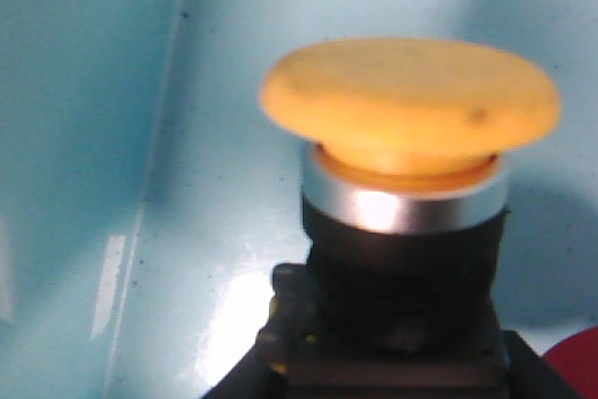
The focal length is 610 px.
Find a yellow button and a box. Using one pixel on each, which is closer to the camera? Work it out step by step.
Yellow button: pixel (409, 91), depth ≈ 7.3 cm
Box: pixel (91, 130), depth ≈ 12.4 cm
Compare the depths: 7.3 < 12.4
Closer to the camera: yellow button
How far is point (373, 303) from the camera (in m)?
0.09
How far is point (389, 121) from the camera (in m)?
0.07
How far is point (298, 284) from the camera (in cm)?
10.1
